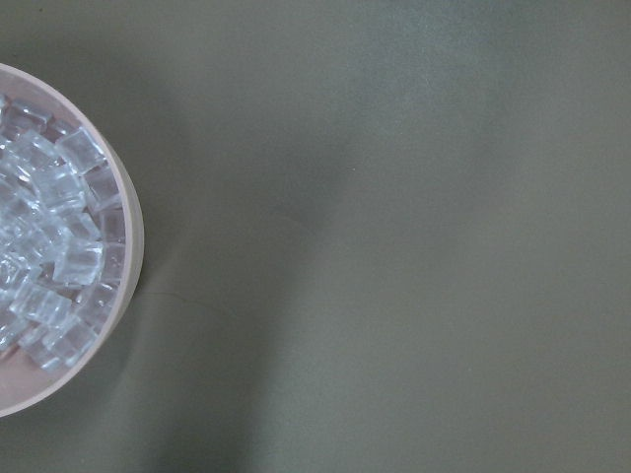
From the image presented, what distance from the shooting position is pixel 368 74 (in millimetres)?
344

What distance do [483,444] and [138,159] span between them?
339 millimetres

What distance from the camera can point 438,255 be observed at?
1.131 feet

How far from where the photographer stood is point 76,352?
0.276 meters

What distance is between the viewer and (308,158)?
34.4 cm

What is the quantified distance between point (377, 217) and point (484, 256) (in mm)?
87

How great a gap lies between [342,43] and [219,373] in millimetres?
266

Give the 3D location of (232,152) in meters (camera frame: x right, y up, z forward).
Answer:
(-0.064, 0.062, 0.344)

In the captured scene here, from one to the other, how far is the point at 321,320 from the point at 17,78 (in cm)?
24.6

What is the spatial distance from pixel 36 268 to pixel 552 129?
372 mm

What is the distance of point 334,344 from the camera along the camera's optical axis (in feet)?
1.130

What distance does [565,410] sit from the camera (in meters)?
0.345

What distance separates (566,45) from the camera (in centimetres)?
34.5

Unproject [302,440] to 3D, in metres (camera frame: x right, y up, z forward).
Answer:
(-0.011, -0.156, 0.344)

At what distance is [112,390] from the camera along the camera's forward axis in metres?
0.344

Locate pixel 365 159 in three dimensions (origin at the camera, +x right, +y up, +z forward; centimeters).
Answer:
(3.7, 5.7, 34.4)

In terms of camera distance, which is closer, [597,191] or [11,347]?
[11,347]

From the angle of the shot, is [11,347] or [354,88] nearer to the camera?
[11,347]

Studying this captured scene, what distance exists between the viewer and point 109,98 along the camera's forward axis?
0.343 meters

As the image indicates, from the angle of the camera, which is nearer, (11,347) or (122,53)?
(11,347)

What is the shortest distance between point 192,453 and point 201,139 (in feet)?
0.780
